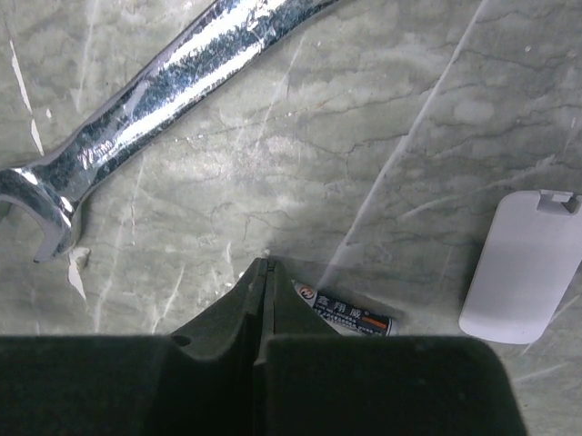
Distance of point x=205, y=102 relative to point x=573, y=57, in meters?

About 0.103 meters, straight-line.

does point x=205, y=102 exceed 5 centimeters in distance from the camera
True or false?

True.

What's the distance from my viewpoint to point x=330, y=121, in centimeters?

Approximately 12.1 centimeters.

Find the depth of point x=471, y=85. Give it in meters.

Depth: 0.108 meters.

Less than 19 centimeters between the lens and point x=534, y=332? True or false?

True.

